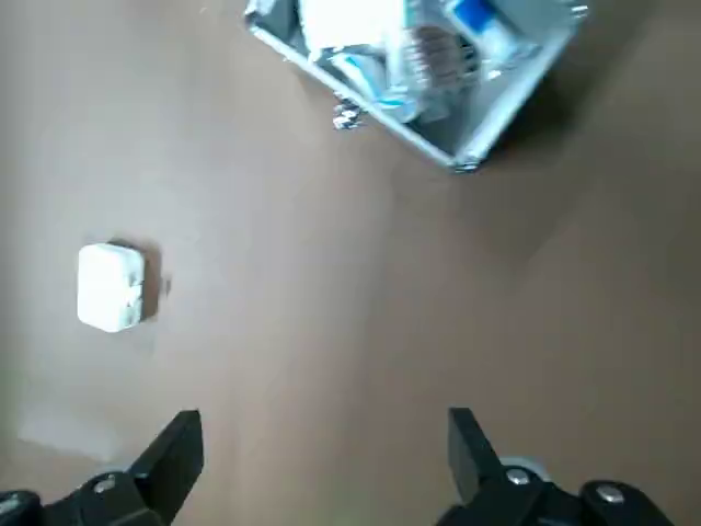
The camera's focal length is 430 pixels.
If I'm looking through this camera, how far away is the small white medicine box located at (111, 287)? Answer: 55.0 centimetres
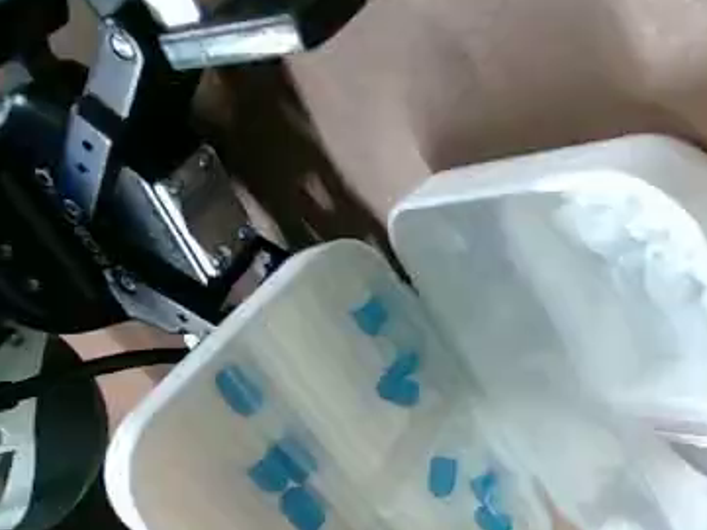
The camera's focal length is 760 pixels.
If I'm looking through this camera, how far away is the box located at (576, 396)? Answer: 15.4 centimetres
